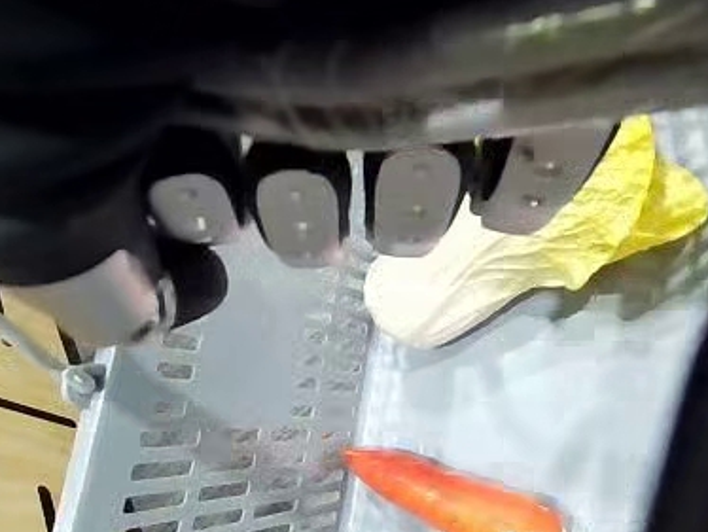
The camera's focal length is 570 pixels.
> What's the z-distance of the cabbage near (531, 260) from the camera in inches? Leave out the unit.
11.4
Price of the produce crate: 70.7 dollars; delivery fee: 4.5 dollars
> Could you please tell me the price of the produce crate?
The produce crate costs 70.7 dollars.
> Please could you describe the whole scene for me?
A dark robotic hand with grey finger pads extends across the upper part of the view. Below it is a pale grey container with slotted sides, holding a pale leaf with a yellow frilly end and a pointed orange-red vegetable. A light wooden-looking surface shows at the left edge.
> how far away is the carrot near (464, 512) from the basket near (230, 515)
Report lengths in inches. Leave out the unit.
4.7
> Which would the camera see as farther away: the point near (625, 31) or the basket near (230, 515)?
basket
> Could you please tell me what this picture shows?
A black robotic hand with grey fingertips is reaching over a light grey basket that holds a yellow and white leafy vegetable and an orange-red vegetable.
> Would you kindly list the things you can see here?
Robotic hand, basket, leafy vegetable, orange-red vegetable
